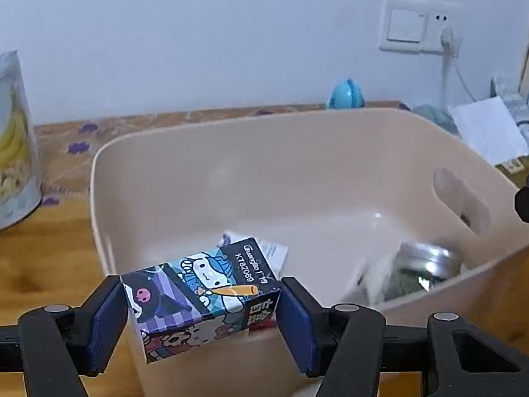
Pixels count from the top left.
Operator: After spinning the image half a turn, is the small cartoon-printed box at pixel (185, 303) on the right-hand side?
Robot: Yes.
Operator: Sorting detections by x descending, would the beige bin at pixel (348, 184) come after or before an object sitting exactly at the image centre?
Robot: Before.
